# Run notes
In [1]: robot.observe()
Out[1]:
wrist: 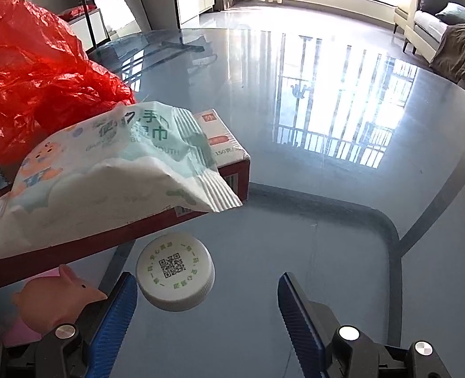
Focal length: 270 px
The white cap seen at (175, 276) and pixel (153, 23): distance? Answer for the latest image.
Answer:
77.2 inches.
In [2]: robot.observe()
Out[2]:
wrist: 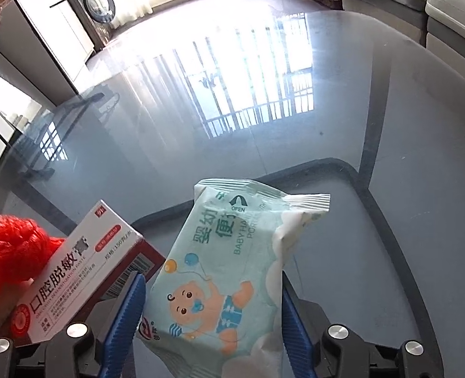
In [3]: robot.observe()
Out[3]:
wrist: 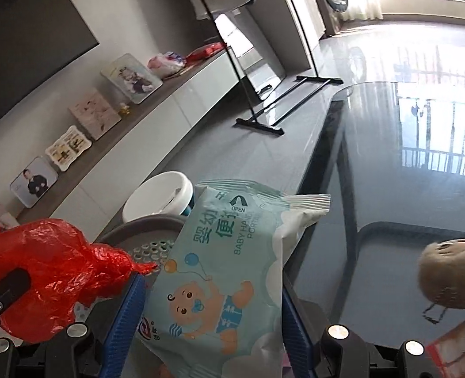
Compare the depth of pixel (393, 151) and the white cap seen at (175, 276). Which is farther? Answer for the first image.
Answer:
Pixel (393, 151).
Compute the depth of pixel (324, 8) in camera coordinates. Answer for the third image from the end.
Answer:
96.4 inches.
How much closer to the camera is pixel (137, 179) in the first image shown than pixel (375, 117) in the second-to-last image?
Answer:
4.7 inches.
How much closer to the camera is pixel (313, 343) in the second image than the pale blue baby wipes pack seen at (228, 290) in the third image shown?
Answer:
1.0 inches.
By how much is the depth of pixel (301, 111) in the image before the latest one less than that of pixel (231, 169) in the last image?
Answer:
37.1 inches.
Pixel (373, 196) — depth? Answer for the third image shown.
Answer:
10.1 inches.
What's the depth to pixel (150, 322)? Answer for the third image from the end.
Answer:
4.6 inches.
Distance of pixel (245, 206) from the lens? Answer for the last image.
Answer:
4.5 inches.
